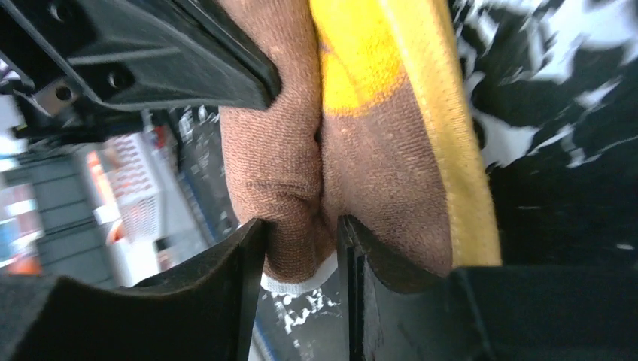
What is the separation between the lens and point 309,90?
0.123 meters

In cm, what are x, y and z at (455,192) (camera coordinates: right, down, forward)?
(3.8, 0.3, 9.0)

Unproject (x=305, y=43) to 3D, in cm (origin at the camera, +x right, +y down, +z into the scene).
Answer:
(-0.5, -5.2, 11.9)

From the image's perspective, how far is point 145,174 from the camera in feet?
1.995

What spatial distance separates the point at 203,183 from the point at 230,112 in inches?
9.69

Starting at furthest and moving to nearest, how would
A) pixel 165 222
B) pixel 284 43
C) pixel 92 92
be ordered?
pixel 165 222 > pixel 92 92 > pixel 284 43

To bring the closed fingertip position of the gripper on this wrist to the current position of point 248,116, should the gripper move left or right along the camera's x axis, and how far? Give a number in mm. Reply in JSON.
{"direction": "left", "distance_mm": 19}

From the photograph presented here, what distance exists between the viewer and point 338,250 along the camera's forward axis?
143 millimetres

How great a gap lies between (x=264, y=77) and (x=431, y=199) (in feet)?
0.234

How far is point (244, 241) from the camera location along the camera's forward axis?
0.105m

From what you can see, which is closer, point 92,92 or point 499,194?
point 499,194

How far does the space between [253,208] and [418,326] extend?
98 mm

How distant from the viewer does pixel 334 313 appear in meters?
0.201

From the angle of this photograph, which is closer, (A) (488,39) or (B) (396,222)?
(A) (488,39)

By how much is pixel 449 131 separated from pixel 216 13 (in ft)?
0.290

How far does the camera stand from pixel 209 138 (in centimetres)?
29.6

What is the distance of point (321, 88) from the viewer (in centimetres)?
12.7

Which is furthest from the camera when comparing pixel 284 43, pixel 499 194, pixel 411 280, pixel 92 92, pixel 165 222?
pixel 165 222

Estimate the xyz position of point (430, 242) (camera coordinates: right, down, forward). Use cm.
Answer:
(3.7, 1.9, 10.7)

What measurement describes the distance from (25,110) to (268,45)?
1.188ft

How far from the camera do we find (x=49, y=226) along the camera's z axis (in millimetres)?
2234

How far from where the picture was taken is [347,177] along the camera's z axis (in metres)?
0.129

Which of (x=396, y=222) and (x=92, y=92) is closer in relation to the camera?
(x=396, y=222)

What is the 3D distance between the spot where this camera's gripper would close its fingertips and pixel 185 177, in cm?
31.7

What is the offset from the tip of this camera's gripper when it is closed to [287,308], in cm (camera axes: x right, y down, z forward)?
(-1.8, 8.4, 11.5)

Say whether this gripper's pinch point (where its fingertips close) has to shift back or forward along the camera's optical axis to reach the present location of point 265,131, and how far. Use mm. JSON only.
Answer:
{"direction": "back", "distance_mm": 23}

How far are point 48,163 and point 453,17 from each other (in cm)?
300.4
